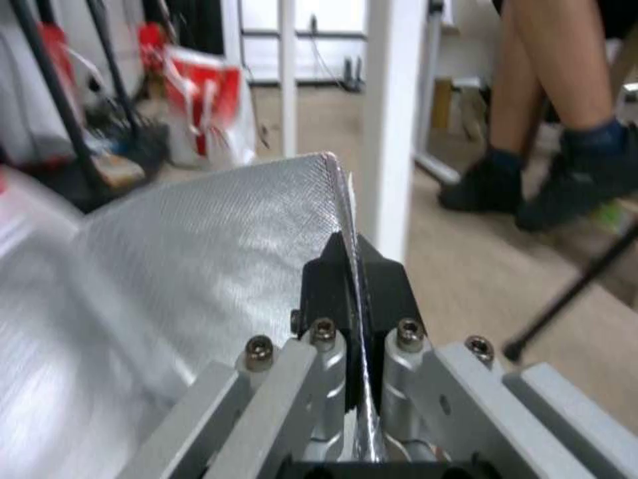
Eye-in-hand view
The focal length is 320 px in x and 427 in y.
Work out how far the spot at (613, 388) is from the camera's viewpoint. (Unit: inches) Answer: That's 21.3 in.
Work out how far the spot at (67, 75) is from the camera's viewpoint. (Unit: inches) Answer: That's 39.3 in.
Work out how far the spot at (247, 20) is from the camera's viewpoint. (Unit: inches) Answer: That's 105.2 in.
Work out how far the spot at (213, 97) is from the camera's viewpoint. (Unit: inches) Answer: That's 46.1 in.
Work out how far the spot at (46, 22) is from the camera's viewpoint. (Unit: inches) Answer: That's 39.3 in.
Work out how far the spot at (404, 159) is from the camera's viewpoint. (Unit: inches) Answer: That's 10.4 in.
